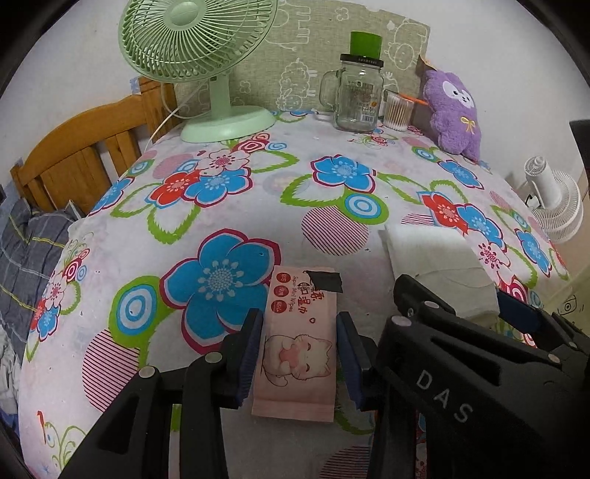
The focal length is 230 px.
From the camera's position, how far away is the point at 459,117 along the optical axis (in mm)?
291

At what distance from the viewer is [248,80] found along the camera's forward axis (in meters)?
0.364

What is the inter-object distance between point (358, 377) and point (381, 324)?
2.49 inches

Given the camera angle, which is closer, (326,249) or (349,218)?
(326,249)

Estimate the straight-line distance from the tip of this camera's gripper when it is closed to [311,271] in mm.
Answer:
30

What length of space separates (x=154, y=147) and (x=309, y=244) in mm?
350

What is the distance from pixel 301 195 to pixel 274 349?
14.3 cm

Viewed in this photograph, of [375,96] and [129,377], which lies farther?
[375,96]

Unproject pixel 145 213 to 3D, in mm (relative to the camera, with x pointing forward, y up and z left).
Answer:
(188, 44, 152)

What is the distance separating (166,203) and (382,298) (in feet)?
0.699

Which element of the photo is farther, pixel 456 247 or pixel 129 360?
pixel 456 247

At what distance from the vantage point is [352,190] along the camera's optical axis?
21.4cm

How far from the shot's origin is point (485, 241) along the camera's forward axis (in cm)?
17.8

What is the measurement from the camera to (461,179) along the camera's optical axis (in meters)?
0.262

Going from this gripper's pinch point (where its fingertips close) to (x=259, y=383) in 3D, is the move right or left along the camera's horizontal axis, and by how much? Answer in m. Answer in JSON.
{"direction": "left", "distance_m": 0.018}

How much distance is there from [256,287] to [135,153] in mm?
568

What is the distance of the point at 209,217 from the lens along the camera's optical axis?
7.24 inches

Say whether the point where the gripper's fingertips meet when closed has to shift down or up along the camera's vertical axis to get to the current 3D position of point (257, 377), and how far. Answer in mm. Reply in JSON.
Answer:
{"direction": "down", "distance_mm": 24}

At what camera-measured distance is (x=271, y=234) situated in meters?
0.171

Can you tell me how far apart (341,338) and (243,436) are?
72mm

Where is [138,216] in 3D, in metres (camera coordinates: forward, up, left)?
(0.187, 0.042, 0.162)

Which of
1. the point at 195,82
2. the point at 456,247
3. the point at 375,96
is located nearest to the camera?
the point at 456,247

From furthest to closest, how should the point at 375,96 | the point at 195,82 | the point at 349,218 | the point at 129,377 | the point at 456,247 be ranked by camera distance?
the point at 195,82
the point at 375,96
the point at 349,218
the point at 456,247
the point at 129,377

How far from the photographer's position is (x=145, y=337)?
11.3 cm

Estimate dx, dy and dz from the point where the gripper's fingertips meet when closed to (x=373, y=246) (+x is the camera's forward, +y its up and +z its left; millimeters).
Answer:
(36, 43, -58)

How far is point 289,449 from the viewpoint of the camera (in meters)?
0.081

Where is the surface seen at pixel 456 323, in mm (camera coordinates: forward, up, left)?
(66, -24, -58)
